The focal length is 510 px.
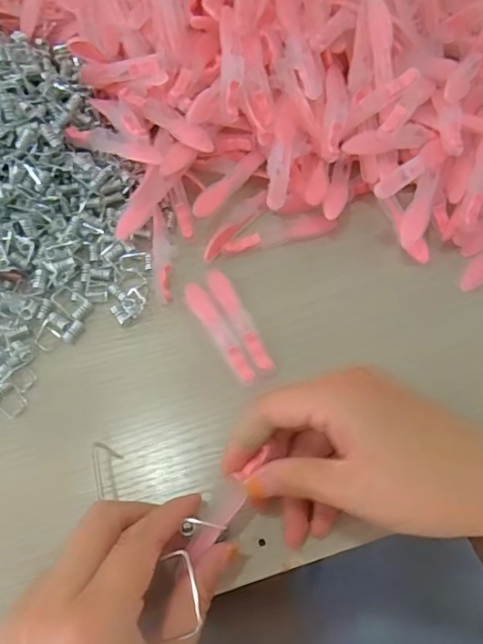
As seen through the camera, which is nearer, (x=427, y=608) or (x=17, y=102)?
(x=17, y=102)

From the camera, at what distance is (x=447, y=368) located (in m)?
0.300

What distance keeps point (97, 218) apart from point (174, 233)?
0.173 feet

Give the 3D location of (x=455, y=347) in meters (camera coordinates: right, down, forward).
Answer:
(0.127, 0.015, 0.306)

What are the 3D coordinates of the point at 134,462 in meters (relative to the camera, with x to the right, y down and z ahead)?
(-0.058, 0.076, 0.279)

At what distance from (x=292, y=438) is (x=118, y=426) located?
0.322 feet

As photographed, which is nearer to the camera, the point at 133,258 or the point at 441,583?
the point at 133,258

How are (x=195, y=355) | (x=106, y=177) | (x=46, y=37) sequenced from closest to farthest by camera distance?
1. (x=195, y=355)
2. (x=106, y=177)
3. (x=46, y=37)

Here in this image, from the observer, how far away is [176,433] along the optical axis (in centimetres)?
28.8

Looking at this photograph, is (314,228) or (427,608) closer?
(314,228)

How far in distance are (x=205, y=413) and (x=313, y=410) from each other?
0.273 feet

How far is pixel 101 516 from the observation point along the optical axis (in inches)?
8.97

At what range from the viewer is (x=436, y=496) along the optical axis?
0.695 feet

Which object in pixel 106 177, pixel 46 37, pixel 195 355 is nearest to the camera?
pixel 195 355

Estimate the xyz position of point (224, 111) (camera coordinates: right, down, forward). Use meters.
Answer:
(-0.011, -0.134, 0.328)

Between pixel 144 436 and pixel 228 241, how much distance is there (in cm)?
13.5

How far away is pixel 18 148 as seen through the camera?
0.331 m

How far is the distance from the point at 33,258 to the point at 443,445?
259 mm

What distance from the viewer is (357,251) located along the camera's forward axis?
0.338 meters

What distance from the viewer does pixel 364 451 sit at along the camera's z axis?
0.725 feet

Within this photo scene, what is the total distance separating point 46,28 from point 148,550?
1.210 feet

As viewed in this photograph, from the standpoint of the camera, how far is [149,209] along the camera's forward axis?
333 millimetres

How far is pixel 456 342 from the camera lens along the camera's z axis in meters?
0.308
